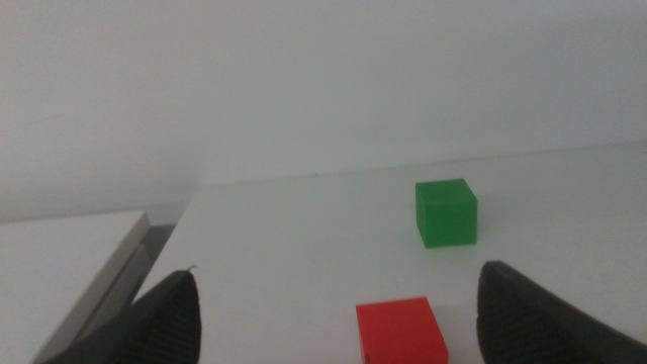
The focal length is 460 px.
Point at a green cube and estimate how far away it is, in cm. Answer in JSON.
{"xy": [446, 211], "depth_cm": 45.0}
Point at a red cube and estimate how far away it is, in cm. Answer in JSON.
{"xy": [401, 331], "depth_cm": 30.3}
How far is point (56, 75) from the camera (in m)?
0.592
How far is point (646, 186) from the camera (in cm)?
54.7
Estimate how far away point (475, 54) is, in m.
0.593
